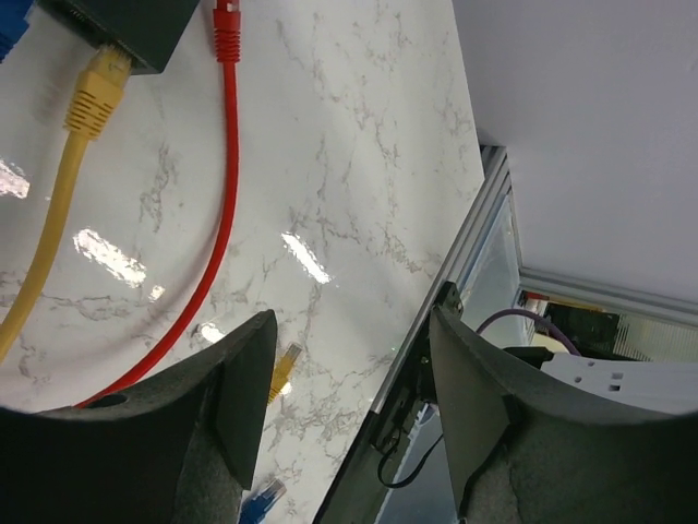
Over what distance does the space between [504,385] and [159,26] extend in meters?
0.17

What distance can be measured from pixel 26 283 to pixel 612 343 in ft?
14.09

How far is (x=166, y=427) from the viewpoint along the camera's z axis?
0.211 feet

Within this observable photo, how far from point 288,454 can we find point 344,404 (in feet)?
0.23

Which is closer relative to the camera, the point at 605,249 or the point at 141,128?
the point at 141,128

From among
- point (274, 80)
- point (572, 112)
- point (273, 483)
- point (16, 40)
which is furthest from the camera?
point (572, 112)

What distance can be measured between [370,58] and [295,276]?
162 mm

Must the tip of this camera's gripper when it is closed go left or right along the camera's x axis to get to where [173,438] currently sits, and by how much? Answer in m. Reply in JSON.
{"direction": "left", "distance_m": 0.027}

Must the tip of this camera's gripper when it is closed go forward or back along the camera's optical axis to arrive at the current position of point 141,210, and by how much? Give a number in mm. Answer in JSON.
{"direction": "forward", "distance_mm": 41}

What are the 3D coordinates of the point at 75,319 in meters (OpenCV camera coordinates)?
(-0.117, 0.023, 0.177)

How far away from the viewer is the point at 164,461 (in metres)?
0.06

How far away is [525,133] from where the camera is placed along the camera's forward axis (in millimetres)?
542

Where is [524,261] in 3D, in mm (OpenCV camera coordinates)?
(301, -4, 760)

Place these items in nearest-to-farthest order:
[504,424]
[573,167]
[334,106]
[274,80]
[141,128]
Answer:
1. [504,424]
2. [141,128]
3. [274,80]
4. [334,106]
5. [573,167]

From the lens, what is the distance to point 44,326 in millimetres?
168

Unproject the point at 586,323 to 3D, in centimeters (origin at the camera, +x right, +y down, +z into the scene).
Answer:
(200.4, 51.8, 368.3)

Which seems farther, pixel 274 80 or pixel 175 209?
pixel 274 80

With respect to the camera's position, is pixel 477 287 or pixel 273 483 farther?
pixel 477 287

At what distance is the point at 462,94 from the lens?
435 millimetres

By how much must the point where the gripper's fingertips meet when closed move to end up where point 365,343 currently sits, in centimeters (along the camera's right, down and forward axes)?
(1.1, 5.2, 23.0)

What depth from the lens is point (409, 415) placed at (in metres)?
0.46

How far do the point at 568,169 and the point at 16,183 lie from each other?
0.58 m

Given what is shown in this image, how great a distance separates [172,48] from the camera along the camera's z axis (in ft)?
0.53

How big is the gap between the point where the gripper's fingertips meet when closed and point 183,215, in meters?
0.11

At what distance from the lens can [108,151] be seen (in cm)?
17.4

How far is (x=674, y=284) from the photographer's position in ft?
2.08
